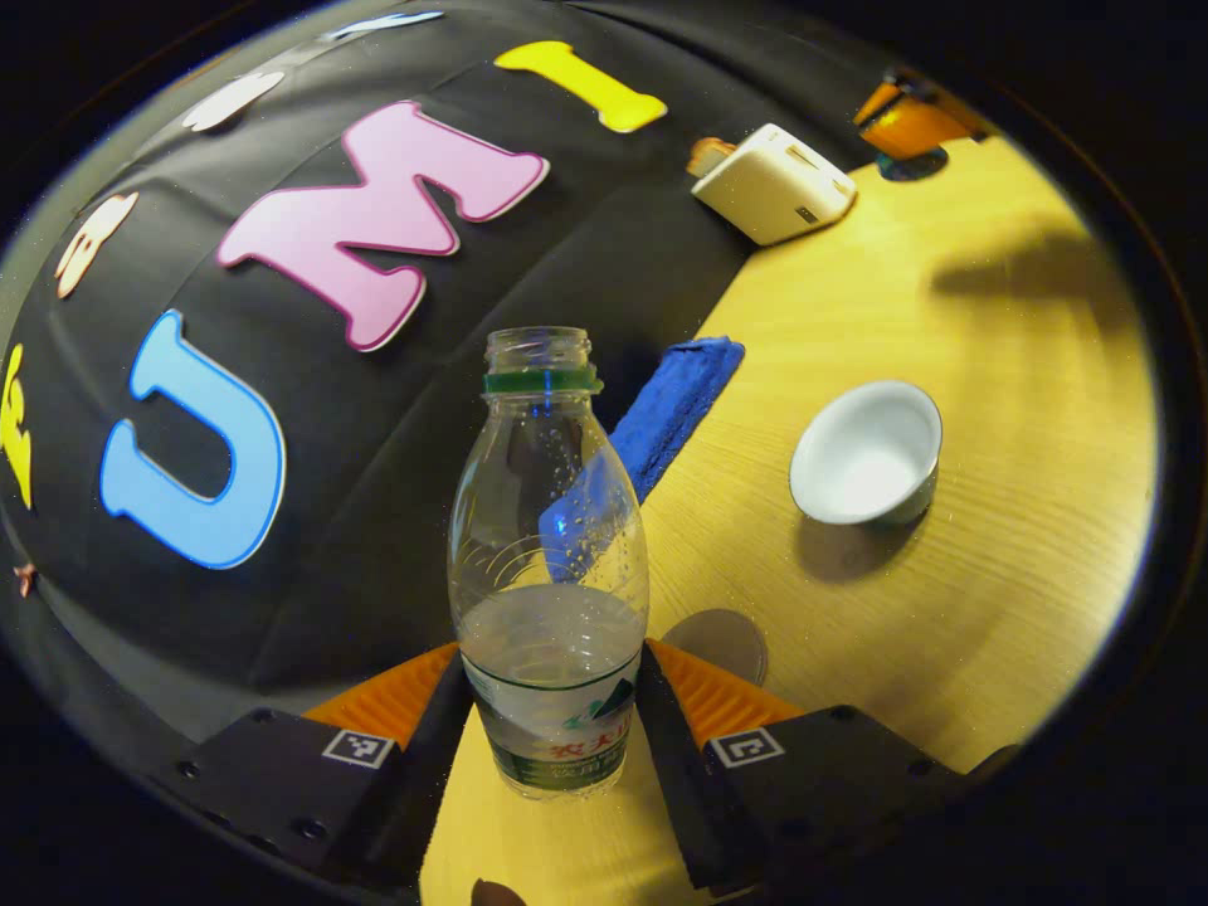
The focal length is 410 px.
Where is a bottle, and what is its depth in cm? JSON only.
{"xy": [545, 539], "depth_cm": 9.5}
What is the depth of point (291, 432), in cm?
41.5
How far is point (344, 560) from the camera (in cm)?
48.4
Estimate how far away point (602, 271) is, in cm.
46.8
